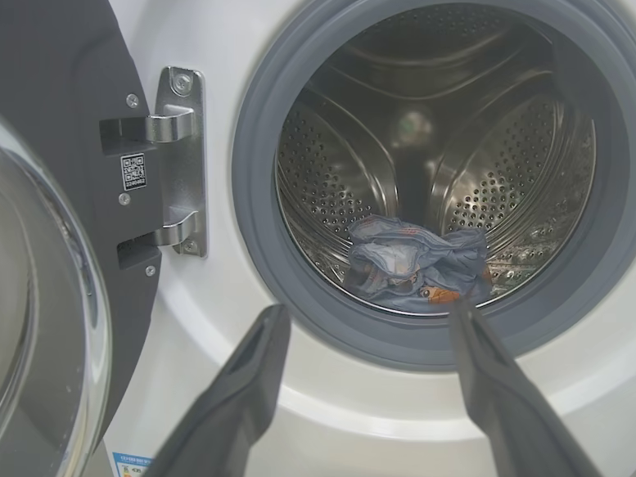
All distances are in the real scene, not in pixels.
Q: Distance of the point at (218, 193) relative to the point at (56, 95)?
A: 12.7 cm
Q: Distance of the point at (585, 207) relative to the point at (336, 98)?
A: 35.9 cm
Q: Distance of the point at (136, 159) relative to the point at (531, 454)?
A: 24.3 cm
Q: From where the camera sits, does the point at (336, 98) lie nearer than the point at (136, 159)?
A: nope
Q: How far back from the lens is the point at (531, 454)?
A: 5.9 cm
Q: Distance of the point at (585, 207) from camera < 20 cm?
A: nope
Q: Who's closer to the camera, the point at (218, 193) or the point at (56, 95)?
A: the point at (56, 95)
